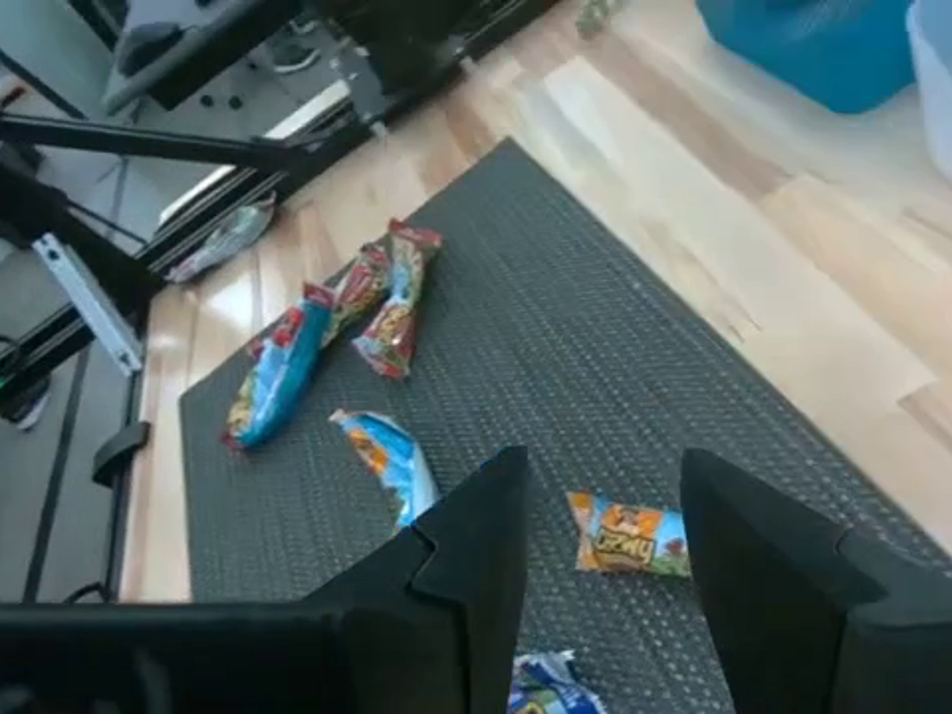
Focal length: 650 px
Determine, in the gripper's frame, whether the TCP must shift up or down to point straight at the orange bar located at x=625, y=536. down
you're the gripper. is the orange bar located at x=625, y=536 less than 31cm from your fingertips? yes
